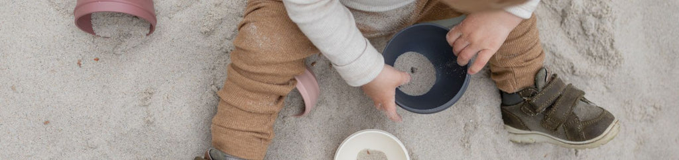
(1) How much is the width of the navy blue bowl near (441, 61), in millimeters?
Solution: 105mm
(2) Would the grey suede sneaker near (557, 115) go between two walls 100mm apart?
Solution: yes
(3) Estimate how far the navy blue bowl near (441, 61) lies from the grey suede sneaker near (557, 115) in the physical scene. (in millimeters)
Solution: 148mm
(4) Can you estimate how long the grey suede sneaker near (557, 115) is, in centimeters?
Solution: 14.0cm
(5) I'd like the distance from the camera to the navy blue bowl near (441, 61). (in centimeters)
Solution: 89.1cm
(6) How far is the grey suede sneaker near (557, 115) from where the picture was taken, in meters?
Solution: 0.872m
